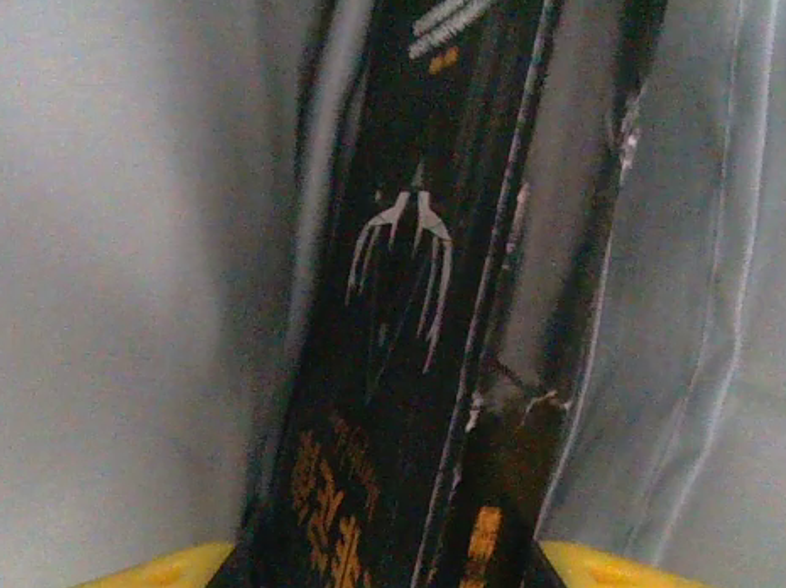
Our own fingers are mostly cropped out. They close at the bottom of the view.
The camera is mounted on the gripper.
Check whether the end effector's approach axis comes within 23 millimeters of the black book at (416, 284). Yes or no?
no
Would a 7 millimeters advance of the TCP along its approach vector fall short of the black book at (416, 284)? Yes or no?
yes
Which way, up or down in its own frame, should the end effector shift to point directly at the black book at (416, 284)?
up
